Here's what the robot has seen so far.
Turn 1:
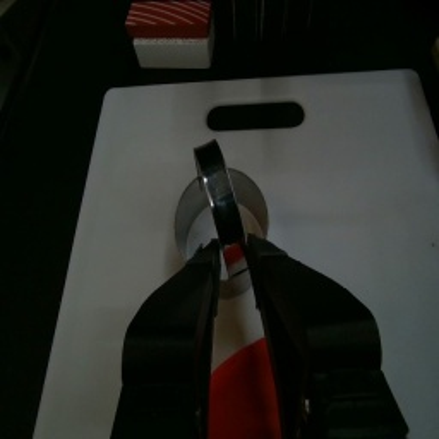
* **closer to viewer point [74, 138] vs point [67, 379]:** point [67, 379]
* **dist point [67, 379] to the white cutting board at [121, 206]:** 10 centimetres
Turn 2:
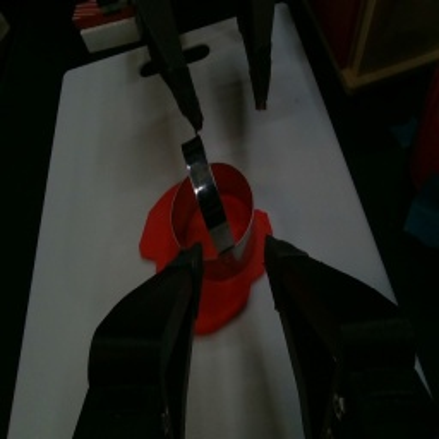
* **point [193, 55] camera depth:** 31 centimetres
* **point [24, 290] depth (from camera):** 22 centimetres
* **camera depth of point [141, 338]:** 7 centimetres
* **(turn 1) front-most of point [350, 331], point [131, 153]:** point [350, 331]
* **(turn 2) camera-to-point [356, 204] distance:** 21 centimetres
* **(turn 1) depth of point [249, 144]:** 22 centimetres
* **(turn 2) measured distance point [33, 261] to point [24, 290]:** 2 centimetres
